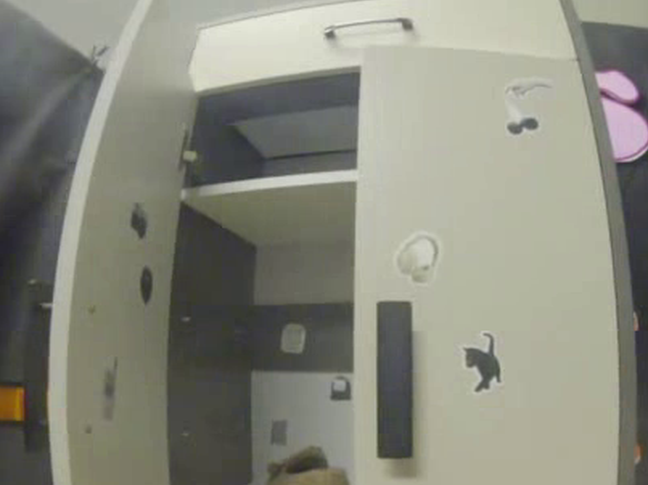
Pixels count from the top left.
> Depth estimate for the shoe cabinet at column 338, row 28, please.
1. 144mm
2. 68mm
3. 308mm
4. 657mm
4. 657mm
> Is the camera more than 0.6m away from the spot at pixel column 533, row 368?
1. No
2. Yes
1. No
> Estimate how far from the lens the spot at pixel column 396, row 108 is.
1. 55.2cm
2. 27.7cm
1. 55.2cm
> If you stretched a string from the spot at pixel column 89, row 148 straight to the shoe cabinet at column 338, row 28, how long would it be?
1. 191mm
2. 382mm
2. 382mm
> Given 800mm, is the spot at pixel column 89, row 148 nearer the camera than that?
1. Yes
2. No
1. Yes
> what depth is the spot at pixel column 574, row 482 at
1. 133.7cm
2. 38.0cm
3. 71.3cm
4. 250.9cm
2. 38.0cm
